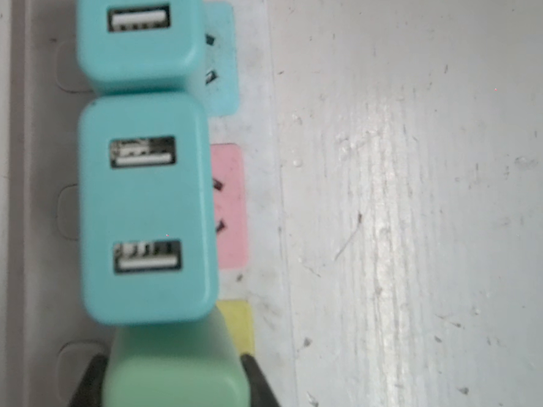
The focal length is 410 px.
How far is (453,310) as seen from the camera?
0.170 metres

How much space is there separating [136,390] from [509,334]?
0.475 feet

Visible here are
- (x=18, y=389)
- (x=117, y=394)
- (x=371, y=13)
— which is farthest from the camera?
(x=371, y=13)

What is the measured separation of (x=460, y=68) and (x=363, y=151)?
0.155 ft

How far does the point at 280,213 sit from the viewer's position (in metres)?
0.132

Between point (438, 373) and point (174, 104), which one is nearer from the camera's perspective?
point (174, 104)

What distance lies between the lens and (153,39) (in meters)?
0.075

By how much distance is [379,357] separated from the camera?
0.165 meters

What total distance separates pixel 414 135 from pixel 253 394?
0.114m

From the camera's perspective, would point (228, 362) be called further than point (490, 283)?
No

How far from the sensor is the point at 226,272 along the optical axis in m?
0.124

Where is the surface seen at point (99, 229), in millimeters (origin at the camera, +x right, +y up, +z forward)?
(-32, -5, 72)

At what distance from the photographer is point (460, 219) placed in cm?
17.0

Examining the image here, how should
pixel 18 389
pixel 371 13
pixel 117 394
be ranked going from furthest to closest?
pixel 371 13 → pixel 18 389 → pixel 117 394

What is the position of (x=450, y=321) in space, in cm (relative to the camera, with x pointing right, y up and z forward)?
(5.9, -3.6, 17.0)

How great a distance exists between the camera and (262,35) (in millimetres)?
128

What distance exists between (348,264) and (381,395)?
0.042 meters

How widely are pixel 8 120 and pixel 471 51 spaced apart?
17.7 centimetres

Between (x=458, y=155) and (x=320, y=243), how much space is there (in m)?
0.059

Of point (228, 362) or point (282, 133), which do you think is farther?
point (282, 133)

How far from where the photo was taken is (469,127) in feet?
0.561

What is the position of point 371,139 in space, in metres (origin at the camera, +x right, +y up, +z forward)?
(0.035, 0.023, 0.164)

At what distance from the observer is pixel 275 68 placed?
0.511 feet
